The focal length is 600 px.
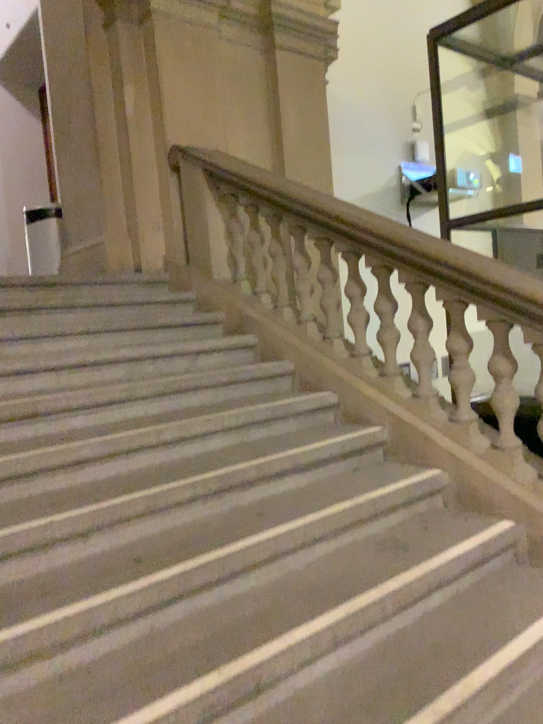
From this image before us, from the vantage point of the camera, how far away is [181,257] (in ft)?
13.7

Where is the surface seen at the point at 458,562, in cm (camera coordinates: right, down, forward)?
(65, 73, 209)

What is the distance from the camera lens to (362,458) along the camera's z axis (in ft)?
8.79

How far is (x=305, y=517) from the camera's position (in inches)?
83.0

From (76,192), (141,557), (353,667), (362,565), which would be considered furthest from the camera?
(76,192)

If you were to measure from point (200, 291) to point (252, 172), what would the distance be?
0.83 meters

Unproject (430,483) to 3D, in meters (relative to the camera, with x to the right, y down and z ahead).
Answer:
(0.67, 0.54, 2.53)

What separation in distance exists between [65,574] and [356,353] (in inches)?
73.8

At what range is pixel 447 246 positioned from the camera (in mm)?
2621

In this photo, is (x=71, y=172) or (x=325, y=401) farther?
(x=71, y=172)

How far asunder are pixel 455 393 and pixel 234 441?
1.01 m

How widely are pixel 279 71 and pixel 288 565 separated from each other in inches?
161

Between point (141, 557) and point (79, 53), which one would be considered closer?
point (141, 557)

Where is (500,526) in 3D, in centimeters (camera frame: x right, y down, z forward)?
(86, 64, 223)

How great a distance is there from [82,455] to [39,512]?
14.0 inches

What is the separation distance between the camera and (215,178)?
3.81 meters

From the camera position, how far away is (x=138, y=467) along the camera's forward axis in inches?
88.0

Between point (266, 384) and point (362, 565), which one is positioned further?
point (266, 384)

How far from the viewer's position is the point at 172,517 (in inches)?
80.0

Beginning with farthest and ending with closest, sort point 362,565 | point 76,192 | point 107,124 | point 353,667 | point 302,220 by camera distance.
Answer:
point 76,192, point 107,124, point 302,220, point 362,565, point 353,667

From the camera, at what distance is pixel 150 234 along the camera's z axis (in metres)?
4.25

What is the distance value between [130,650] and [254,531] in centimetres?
59

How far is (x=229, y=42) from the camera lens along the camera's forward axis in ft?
15.0
